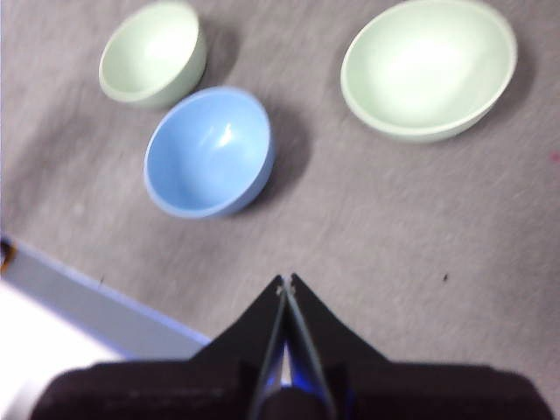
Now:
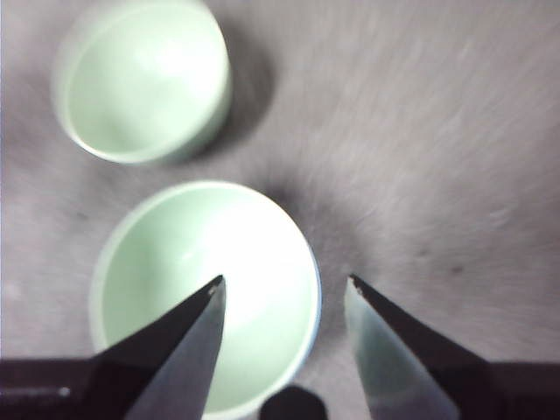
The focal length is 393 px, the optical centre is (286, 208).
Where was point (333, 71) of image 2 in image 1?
[275, 28]
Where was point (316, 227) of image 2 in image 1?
[273, 121]
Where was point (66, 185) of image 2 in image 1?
[109, 138]
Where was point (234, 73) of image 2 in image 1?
[212, 46]
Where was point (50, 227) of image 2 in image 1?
[100, 165]
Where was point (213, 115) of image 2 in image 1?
[195, 60]
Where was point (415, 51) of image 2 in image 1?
[325, 2]
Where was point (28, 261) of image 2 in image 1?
[88, 189]
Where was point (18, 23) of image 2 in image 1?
[67, 51]
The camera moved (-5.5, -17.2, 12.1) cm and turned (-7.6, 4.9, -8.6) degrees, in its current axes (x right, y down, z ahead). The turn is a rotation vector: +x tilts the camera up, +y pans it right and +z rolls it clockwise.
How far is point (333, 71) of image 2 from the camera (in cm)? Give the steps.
In image 1: (275, 28)
Lens distortion: small
Without the rotation = (275, 28) rotated by (7.6, -4.9, 8.6) degrees = (273, -42)
Parallax in y = -42 - 71 = -113 px
Pixels from centre = -42 - 208 = -250 px
Depth = (focal length * move down - pixels from centre * move ahead) / parallax = (393 * (-17.2) - (-250) * 12.1) / (-113) = (-6759.6 - (-3025)) / (-113) = -3734.6 / (-113) = 33.0 cm
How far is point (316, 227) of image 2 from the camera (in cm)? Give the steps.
In image 1: (273, 121)
Lens distortion: small
Without the rotation = (273, 121) rotated by (7.6, -4.9, 8.6) degrees = (256, 60)
Parallax in y = 60 - 227 = -167 px
Pixels from centre = 60 - 208 = -148 px
Depth = (focal length * move down - pixels from centre * move ahead) / parallax = (393 * (-17.2) - (-148) * 12.1) / (-167) = (-6759.6 - (-1790.8)) / (-167) = -4968.8 / (-167) = 29.8 cm
